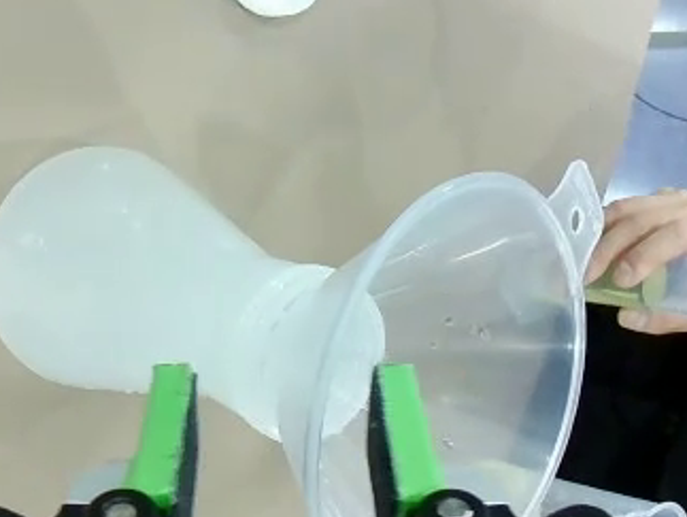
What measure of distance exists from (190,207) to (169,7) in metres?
0.094

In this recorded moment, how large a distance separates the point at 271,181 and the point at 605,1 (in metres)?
0.343

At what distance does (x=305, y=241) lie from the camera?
40.1 centimetres

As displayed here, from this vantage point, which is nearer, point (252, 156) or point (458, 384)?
point (458, 384)

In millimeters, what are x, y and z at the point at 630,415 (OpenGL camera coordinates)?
(223, -121, -560)

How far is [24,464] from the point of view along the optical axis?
318mm

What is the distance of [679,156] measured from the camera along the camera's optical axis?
2492 millimetres

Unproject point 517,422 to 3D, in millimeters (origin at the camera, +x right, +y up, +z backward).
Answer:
(44, -41, -186)

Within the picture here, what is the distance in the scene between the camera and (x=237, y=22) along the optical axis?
0.358 meters

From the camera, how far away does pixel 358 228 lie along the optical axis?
16.67 inches

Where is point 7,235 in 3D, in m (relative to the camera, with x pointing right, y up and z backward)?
(-0.140, 0.009, -0.301)

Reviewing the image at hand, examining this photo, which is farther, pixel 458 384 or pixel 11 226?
pixel 11 226

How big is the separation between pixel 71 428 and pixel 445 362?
0.686ft

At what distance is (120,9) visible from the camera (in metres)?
0.320

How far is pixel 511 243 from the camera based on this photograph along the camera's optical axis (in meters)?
0.175

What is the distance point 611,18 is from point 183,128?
386 millimetres

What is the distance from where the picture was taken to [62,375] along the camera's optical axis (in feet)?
1.060

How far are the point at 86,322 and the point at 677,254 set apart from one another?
0.312m

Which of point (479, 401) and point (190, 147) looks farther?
point (190, 147)

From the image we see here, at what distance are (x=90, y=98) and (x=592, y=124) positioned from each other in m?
0.390

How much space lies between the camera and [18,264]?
0.305 metres

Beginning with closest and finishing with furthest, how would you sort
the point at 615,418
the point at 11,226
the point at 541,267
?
1. the point at 541,267
2. the point at 11,226
3. the point at 615,418

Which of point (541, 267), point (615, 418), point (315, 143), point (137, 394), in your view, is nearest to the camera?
point (541, 267)
